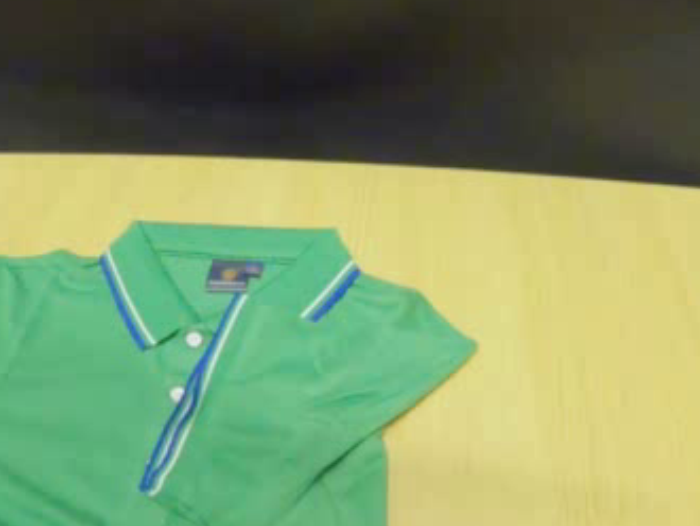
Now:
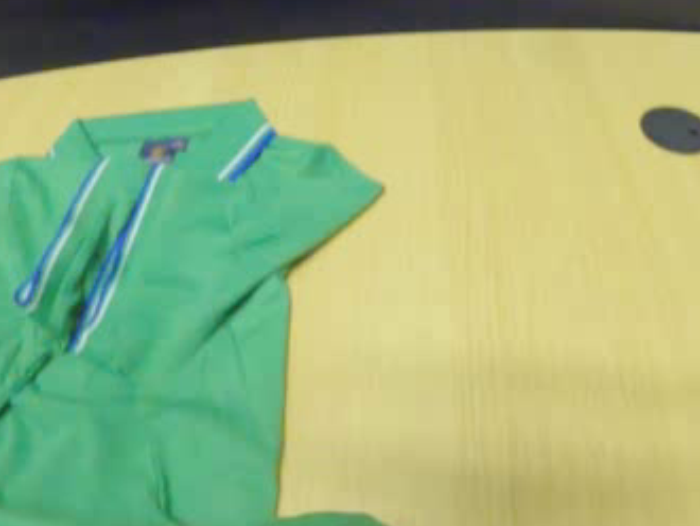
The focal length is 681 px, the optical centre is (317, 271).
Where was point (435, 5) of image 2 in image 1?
[515, 139]
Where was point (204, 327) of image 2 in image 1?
[298, 483]
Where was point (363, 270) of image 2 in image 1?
[460, 433]
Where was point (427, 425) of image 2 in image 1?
out of view
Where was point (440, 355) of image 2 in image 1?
out of view
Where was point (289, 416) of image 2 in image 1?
out of view
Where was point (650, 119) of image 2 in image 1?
out of view
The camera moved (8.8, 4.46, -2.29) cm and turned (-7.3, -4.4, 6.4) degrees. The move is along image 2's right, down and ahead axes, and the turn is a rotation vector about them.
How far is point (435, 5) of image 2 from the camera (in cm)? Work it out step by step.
Same point in image 1: (515, 139)
Lens distortion: too large to triangulate
Depth by eye ≈ 53.9 cm
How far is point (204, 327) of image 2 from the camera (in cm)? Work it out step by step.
Same point in image 1: (298, 483)
Lens distortion: too large to triangulate
Depth by eye ≈ 36.5 cm
